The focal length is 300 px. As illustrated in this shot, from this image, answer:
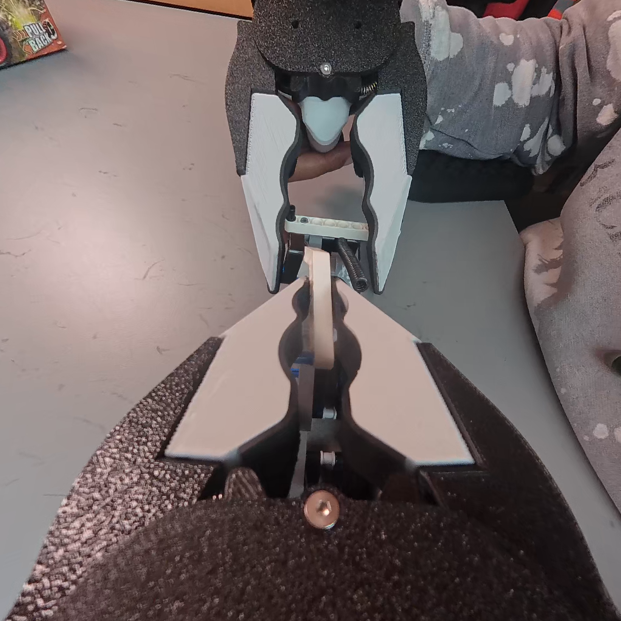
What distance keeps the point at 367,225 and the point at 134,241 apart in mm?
181

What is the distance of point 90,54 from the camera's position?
0.376 metres

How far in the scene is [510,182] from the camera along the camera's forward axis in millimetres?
308

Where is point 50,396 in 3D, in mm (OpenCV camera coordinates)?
(-148, 49, 180)

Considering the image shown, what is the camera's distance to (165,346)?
0.660 feet

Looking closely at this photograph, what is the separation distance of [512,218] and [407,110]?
215mm

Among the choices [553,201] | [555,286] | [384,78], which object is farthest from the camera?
[553,201]

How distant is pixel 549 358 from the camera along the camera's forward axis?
0.675 feet

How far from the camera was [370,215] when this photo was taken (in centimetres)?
16.5

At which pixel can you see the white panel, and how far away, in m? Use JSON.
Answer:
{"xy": [320, 323], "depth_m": 0.127}

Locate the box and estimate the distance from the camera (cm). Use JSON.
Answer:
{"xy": [0, 17], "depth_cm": 31.6}

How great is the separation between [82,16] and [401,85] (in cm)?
52.6

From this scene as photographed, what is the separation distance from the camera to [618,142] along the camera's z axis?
0.694 feet

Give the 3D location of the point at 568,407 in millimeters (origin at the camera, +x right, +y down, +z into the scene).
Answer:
(167, 62, 190)

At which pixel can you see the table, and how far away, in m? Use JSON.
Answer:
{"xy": [95, 264], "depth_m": 0.228}

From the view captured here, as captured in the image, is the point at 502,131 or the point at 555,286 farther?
the point at 502,131

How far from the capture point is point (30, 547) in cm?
14.5

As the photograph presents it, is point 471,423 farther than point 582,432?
No

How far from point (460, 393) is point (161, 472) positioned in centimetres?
7.1

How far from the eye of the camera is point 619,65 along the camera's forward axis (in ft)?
0.741
